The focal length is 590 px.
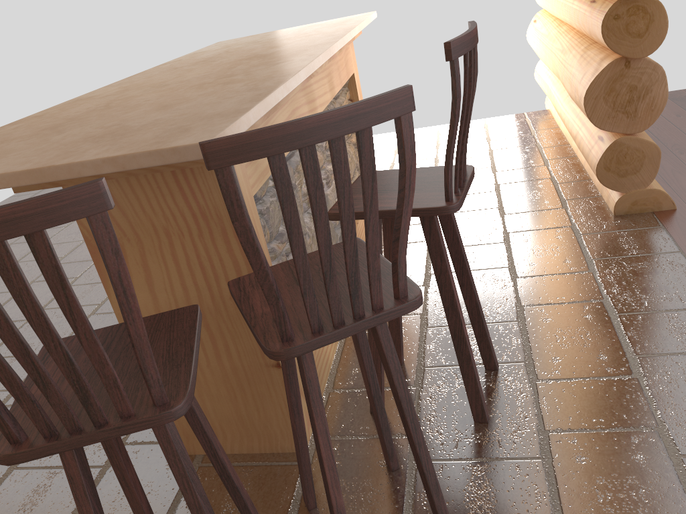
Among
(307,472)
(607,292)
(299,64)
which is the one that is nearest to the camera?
(307,472)

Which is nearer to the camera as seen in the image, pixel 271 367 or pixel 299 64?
pixel 271 367

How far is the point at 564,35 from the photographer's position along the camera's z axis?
4.16 meters

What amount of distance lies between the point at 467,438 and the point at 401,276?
102 centimetres

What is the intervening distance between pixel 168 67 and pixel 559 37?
2.76 meters

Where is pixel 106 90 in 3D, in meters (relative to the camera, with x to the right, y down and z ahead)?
(-1.09, -0.77, 2.75)

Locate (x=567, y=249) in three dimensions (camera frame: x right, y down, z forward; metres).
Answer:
(1.20, -0.04, 3.16)

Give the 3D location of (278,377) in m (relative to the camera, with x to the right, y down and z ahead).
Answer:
(-0.22, 0.41, 2.03)

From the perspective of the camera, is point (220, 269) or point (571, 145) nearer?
point (220, 269)

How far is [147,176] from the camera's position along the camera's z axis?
1764 millimetres

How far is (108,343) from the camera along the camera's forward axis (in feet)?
4.63

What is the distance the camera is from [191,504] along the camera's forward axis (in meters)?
1.30

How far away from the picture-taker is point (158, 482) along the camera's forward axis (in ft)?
7.16

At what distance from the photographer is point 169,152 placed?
1.34 meters

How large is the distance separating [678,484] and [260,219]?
5.10ft

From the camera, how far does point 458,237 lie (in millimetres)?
2113

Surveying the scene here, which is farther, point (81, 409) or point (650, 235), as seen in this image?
point (650, 235)

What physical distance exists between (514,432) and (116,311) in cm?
143

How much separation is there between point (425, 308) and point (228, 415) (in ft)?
3.80

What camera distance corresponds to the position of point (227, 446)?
2.23 metres

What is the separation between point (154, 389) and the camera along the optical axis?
3.70ft

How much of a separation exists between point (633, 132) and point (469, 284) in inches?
65.4

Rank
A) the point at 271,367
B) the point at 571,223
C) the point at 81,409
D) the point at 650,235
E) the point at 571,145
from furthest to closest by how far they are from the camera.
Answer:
the point at 571,145 → the point at 571,223 → the point at 650,235 → the point at 271,367 → the point at 81,409
